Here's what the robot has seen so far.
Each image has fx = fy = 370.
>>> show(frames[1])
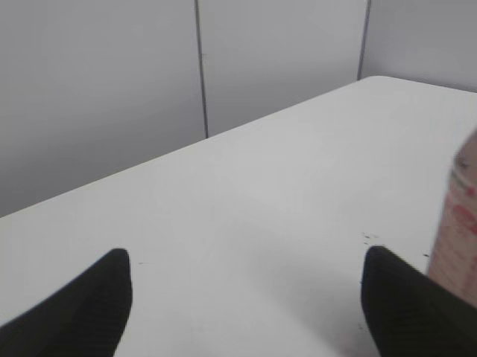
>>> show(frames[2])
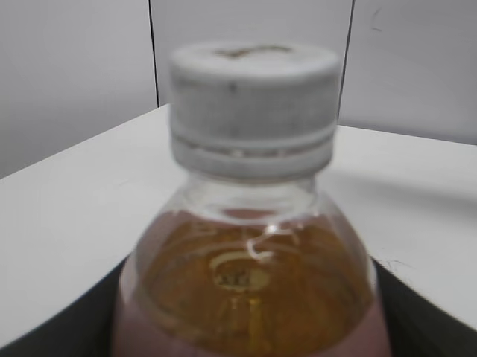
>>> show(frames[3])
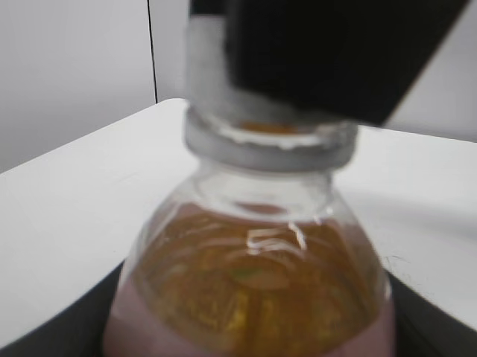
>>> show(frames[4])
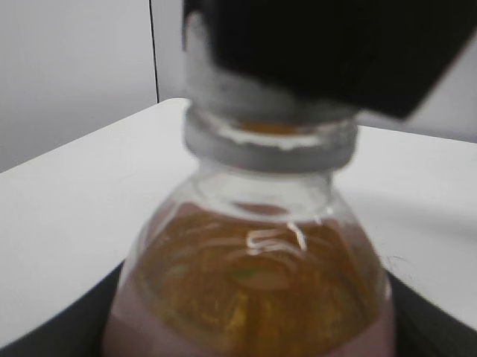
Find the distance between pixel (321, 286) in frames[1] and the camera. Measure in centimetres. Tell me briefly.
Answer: The camera is 29.1 centimetres from pixel (321, 286) in frames[1].
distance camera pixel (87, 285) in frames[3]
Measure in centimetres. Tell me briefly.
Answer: Maybe 29.2 centimetres.
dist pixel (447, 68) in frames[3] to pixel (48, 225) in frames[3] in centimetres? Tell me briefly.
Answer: Roughly 57.3 centimetres in a straight line.
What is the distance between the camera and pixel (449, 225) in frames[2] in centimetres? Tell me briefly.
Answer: Looks like 37.9 centimetres.
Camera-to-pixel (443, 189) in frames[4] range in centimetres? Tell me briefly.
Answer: It's about 44.0 centimetres away.
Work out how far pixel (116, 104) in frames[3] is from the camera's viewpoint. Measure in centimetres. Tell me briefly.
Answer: 69.3 centimetres from the camera.
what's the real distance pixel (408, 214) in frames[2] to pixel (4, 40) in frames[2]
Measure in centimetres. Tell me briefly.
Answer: Roughly 55.4 centimetres.
